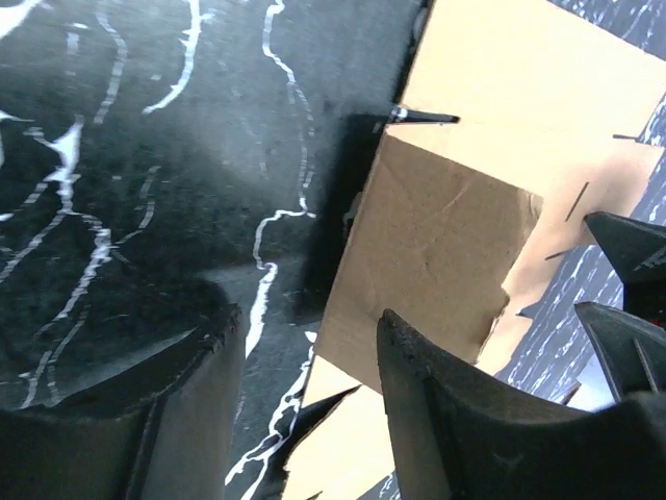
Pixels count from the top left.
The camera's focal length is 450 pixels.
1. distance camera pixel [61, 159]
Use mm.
Looks like 94 millimetres.
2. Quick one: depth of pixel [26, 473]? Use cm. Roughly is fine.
It's 4 centimetres away.
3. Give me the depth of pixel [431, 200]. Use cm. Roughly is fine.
The camera is 14 centimetres from pixel [431, 200].
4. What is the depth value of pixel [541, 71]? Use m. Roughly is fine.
About 0.20 metres.
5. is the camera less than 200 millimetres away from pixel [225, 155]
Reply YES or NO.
YES
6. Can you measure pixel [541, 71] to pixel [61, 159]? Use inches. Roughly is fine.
~8 inches
